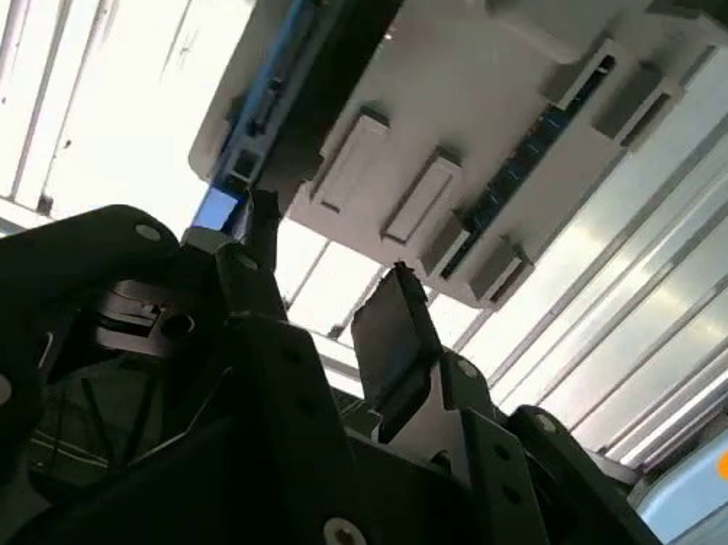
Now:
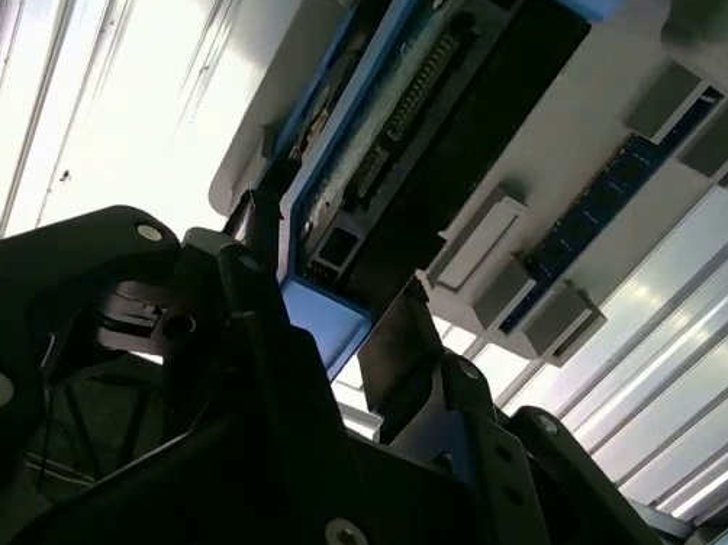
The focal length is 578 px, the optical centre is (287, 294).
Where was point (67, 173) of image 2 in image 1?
[69, 141]
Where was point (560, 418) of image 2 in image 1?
[510, 366]
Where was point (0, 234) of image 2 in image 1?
[13, 196]
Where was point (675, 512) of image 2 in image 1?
[623, 459]
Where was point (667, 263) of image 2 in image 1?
[595, 220]
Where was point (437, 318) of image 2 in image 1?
hidden
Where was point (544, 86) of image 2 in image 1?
[377, 41]
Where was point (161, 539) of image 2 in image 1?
on the gripper
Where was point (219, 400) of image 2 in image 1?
on the gripper
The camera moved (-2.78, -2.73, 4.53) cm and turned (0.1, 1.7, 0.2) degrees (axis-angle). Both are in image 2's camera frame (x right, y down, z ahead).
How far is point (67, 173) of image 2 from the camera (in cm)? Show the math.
Same point in image 1: (69, 141)
Lens distortion: small
Without the rotation = (69, 141) rotated by (-0.1, -1.7, -0.2) degrees = (49, 141)
Disparity in y = 141 − 173 = -32 px
Pixels from centre = 141 − 294 = -153 px
Depth = (focal length × move down − pixels from centre × move ahead) ÷ disparity = (578 × (-2.73) − (-153) × 4.53) ÷ (-32) = (-1577.94 − (-693.09)) ÷ (-32) = -884.85 ÷ (-32) = 27.7 cm
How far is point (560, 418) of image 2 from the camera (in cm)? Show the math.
Same point in image 1: (510, 366)
Lens distortion: small
Without the rotation = (510, 366) rotated by (-0.1, -1.7, -0.2) degrees = (491, 365)
Disparity in x = 491 − 560 = -69 px
Pixels from centre = 491 − 287 = 204 px
Depth = (focal length × move right − pixels from centre × move ahead) ÷ disparity = (578 × (-2.78) − 204 × 4.53) ÷ (-69) = (-1606.84 − 924.12) ÷ (-69) = -2530.96 ÷ (-69) = 36.7 cm
